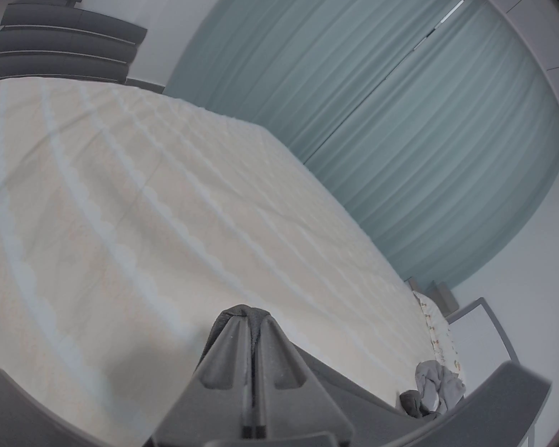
<question>Which one is more in the foreground, the surface at column 397, row 363 or the surface at column 276, row 105?</question>
<answer>The surface at column 397, row 363</answer>
<question>Taking depth into account, what's the distance between the surface at column 397, row 363 and the surface at column 193, row 198?</question>
<answer>Roughly 56.3 cm</answer>
<question>Where along the depth axis is the surface at column 155, row 103, counting from the camera?</question>
<answer>Roughly 33.0 cm</answer>
<question>Estimate the distance that separates the surface at column 316, row 82 and the surface at column 155, row 103.</question>
<answer>Roughly 118.0 cm</answer>
<question>Depth estimate for the surface at column 316, row 82, please.</question>
<answer>Roughly 110.5 cm</answer>
<question>Quick one: depth of the surface at column 193, row 198?</question>
<answer>Roughly 23.1 cm</answer>
